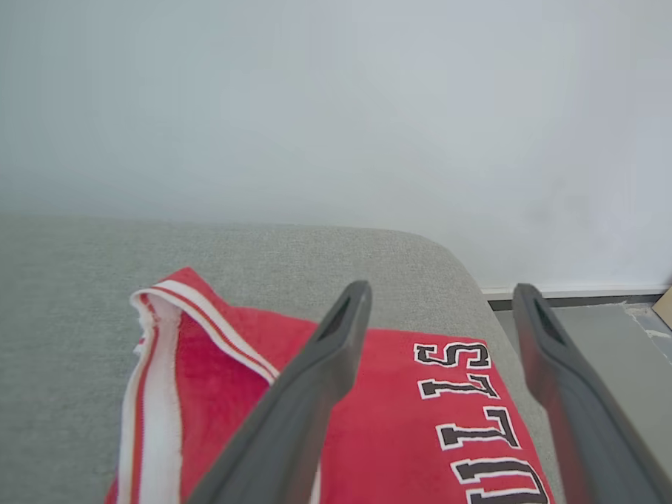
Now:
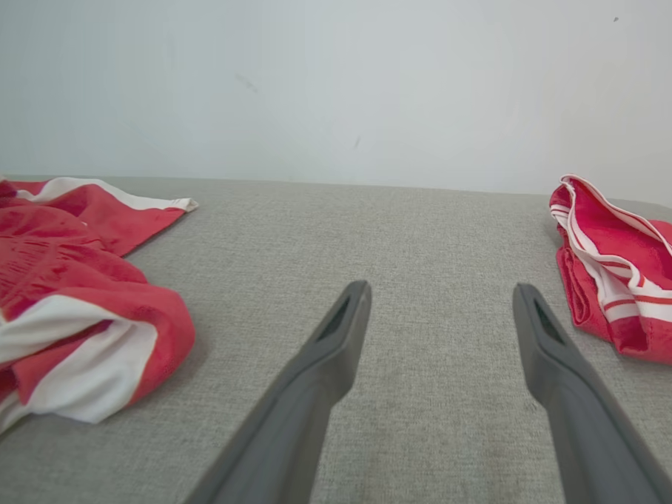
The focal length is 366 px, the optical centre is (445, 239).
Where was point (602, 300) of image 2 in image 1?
out of view
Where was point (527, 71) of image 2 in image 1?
[260, 76]
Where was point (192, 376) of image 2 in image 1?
out of view
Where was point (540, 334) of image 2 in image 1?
on the gripper
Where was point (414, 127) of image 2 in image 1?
[89, 139]
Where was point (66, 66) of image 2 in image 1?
out of view
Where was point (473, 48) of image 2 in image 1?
[164, 34]
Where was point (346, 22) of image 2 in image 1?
out of view
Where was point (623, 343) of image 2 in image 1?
out of view
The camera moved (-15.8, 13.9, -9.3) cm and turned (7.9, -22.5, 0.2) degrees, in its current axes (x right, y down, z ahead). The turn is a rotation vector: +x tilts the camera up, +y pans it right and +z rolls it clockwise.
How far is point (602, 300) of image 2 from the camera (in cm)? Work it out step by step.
Same point in image 1: out of view, so can't triangulate
Depth: about 24.4 cm
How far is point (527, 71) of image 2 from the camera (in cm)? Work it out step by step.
Same point in image 1: (260, 76)
Lens distortion: small
With the camera's turn undone = (260, 76) rotated by (-7.9, 22.5, -0.2) degrees = (421, 147)
Parallax in x = 421 - 527 = -106 px
Pixels from centre = 421 - 445 = -24 px
Depth = (focal length * move right - pixels from centre * move ahead) / parallax = (366 * (-15.8) - (-24) * (-9.3)) / (-106) = (-5782.8 - 223.2) / (-106) = -6006 / (-106) = 56.7 cm
